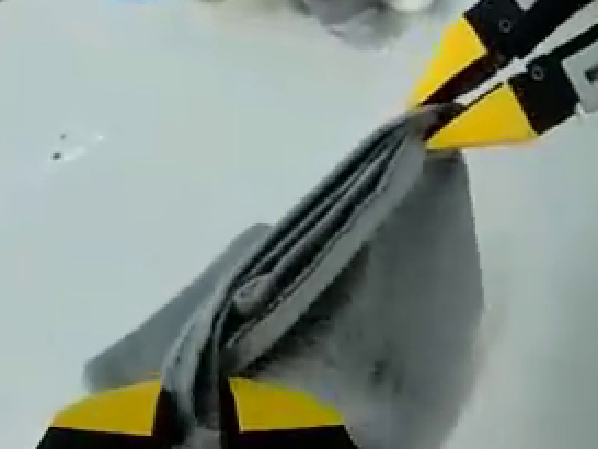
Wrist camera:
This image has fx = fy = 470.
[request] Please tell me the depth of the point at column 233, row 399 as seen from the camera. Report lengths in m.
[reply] 0.100
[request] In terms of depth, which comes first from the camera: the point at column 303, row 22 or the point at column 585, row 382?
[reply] point at column 585, row 382
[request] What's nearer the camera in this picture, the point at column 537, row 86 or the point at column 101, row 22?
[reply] point at column 537, row 86
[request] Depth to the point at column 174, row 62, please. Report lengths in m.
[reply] 0.545
